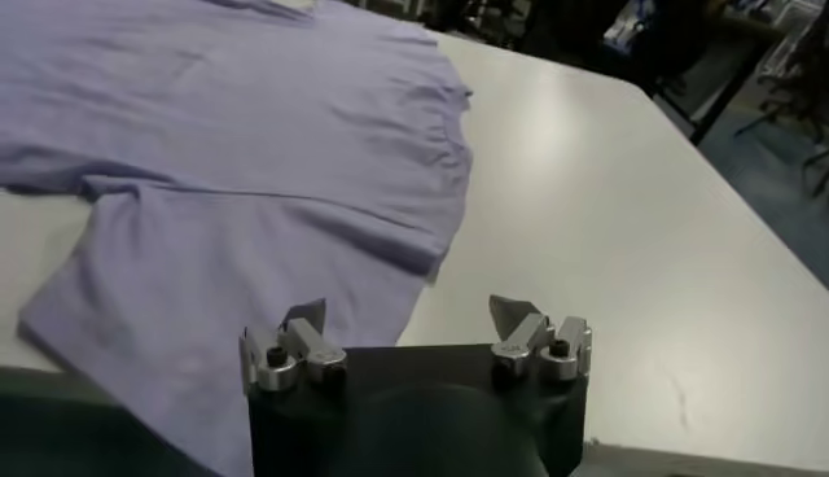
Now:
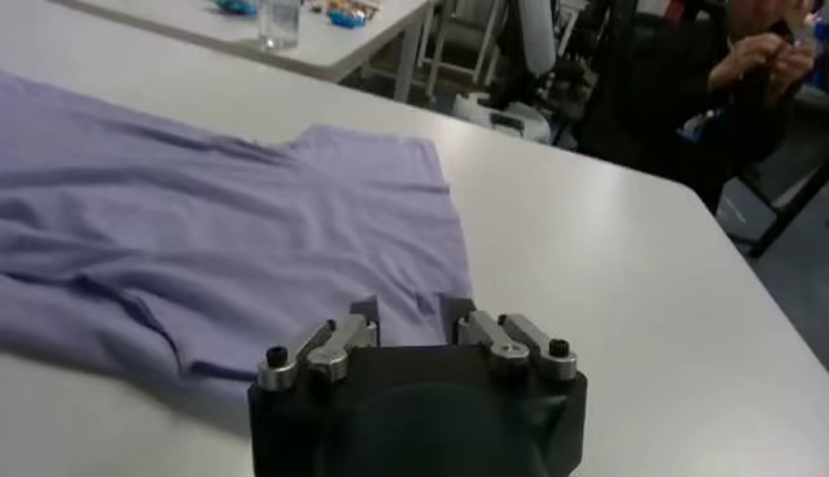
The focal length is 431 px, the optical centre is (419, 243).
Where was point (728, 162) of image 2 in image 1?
[659, 71]
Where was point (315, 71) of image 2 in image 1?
out of view
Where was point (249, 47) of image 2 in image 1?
out of view
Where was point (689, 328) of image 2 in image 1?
[657, 185]
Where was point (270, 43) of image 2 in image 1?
out of view
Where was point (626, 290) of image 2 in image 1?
[600, 159]
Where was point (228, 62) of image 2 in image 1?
out of view
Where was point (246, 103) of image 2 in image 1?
out of view
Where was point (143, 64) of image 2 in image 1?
out of view
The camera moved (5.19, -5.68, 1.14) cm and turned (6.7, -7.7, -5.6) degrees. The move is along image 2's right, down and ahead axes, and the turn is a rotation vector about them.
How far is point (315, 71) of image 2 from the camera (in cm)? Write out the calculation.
In image 1: out of view, so can't triangulate
Depth ≈ 71.0 cm
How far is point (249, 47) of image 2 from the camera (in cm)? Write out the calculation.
In image 1: out of view, so can't triangulate
Depth ≈ 70.8 cm
